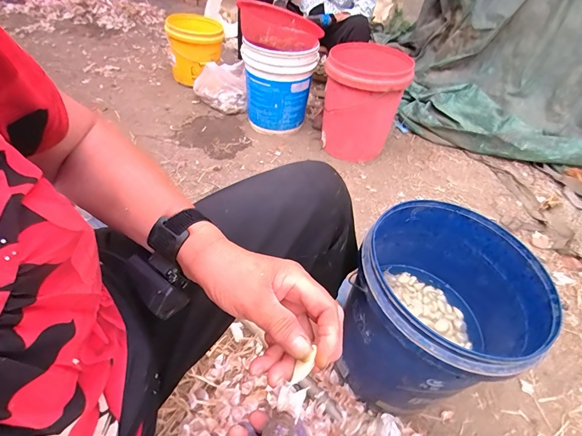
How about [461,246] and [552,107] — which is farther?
[552,107]

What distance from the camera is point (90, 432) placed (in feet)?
0.723

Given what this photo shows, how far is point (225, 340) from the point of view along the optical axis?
29.71 inches

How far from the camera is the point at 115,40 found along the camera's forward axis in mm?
1933

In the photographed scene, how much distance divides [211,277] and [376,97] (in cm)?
101.8

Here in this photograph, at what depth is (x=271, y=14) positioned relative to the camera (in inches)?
47.47

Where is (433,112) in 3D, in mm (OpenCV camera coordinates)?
(671, -497, 1533)

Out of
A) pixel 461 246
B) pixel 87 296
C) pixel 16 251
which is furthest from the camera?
pixel 461 246

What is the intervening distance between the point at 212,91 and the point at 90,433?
144.3 cm

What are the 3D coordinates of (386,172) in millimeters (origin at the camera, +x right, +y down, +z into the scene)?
(384, -182, 1315)

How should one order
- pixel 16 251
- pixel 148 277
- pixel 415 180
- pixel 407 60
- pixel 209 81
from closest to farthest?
1. pixel 16 251
2. pixel 148 277
3. pixel 407 60
4. pixel 415 180
5. pixel 209 81

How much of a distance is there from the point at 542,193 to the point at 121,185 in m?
1.482

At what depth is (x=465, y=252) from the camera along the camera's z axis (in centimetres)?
66.7

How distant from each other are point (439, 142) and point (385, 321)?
1.225 meters

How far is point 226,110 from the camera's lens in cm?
148.4

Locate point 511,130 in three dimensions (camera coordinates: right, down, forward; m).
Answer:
(0.960, -0.382, 1.421)

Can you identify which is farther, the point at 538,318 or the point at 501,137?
the point at 501,137

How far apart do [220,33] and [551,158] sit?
5.155 ft

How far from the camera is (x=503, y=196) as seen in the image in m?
1.243

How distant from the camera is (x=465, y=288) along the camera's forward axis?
704 mm

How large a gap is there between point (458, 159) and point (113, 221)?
1412mm

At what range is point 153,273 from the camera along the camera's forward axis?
0.310 metres

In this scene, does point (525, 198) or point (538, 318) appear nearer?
point (538, 318)
